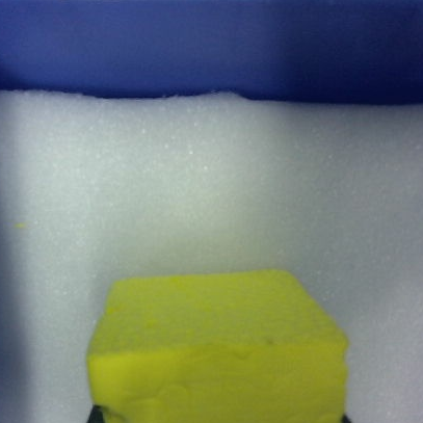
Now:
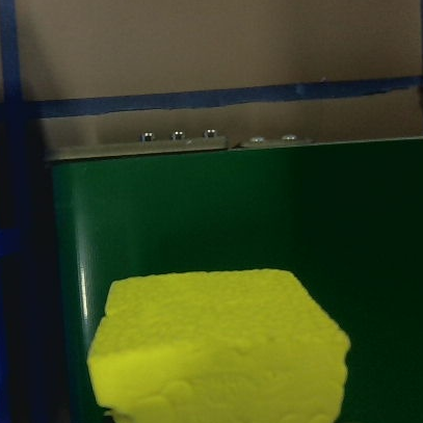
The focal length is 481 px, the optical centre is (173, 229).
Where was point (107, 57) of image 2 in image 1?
out of view
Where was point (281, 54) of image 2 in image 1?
out of view
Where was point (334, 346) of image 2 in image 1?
moved
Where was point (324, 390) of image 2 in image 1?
moved
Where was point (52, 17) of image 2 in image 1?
out of view
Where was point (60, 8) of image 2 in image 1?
out of view
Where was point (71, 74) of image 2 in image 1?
out of view
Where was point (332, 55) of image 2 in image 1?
out of view
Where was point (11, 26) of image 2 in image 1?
out of view
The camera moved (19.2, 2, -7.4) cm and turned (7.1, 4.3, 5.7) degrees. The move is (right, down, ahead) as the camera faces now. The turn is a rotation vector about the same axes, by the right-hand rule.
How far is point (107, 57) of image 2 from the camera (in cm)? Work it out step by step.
Same point in image 1: out of view, so can't triangulate
Estimated depth ~ 27.2 cm
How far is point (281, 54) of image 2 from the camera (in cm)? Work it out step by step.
Same point in image 1: out of view, so can't triangulate
Estimated depth ~ 27.5 cm
